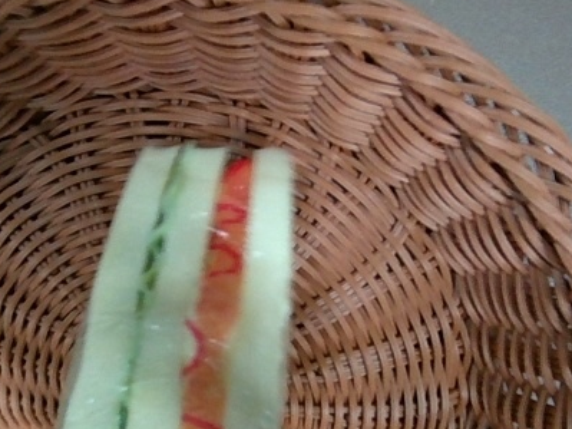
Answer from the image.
Query: Which has more distance from the camera: pixel (491, 236) or the sandwich at (181, 388)?
Result: pixel (491, 236)
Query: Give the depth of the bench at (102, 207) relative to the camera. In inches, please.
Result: bench not found
